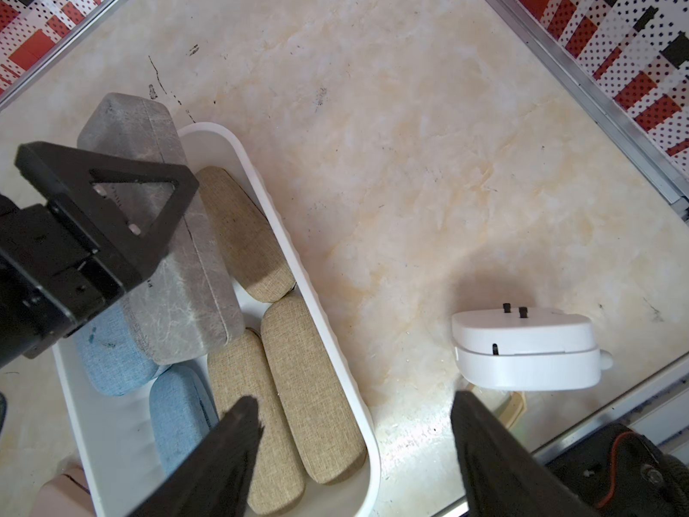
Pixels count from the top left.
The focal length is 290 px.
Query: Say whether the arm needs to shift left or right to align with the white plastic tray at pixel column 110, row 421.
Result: left
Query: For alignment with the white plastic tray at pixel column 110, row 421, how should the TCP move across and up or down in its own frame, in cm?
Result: left 24.2, then down 18.0
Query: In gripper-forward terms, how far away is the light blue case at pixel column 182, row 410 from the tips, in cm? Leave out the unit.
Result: 13.0
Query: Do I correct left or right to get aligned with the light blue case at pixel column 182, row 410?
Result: left
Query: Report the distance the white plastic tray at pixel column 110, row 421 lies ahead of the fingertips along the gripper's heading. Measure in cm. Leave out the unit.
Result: 12.5
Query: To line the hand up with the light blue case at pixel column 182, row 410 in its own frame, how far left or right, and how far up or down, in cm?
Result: left 17.0, then down 17.1
